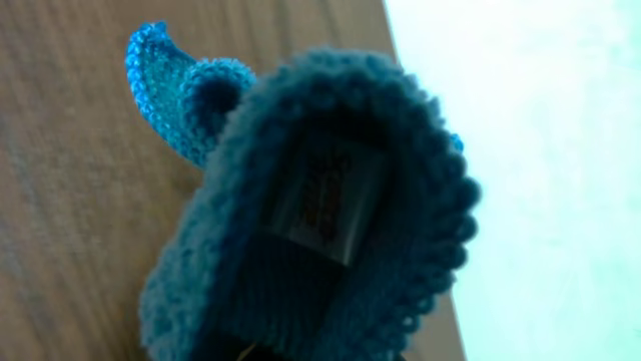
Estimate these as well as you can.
Query: What is the depth value of the surface at column 4, row 254?
Result: 4.0 in
Query: Distance to the surface at column 452, row 336 exceeds distance to the surface at column 21, row 33 by how much?
Result: 8.4 in
Query: Estimate the distance between the camera and the surface at column 485, row 46.
Result: 10.5 in
Query: Estimate the distance that separates the surface at column 89, row 212 and the surface at column 4, row 254.
Result: 1.0 in
Query: What's the distance to the surface at column 89, row 212 from the camera position?
Result: 4.6 in
Query: At what distance from the camera does the surface at column 57, row 287 appear?
Result: 4.3 in
